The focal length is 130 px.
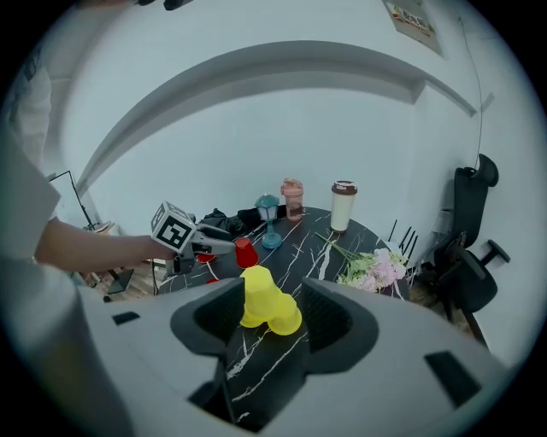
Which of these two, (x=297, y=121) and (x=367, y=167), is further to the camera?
(x=367, y=167)

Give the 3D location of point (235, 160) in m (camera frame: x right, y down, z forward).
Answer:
(-0.198, -0.301, 0.648)

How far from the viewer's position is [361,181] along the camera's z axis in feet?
2.079

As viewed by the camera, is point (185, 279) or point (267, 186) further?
point (267, 186)

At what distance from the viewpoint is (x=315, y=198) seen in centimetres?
71.3

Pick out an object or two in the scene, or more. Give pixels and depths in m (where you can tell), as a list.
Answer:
- office chair (462,247)
- yellow cups (257,294): 0.158 m

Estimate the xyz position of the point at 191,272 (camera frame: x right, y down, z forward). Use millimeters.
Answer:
(-272, 193, 373)

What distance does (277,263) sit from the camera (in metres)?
0.385

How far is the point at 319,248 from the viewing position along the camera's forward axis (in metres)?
0.416

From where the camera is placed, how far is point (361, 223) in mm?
759

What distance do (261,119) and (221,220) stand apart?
1.705 ft

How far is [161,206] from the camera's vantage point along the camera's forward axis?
0.220 m

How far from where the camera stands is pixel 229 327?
7.8 cm

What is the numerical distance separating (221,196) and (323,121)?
699mm

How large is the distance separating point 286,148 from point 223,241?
0.534 m

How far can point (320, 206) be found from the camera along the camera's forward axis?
733 mm

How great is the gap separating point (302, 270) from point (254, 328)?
7.73 inches

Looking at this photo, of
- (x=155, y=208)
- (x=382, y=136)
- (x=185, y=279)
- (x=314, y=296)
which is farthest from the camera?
(x=155, y=208)
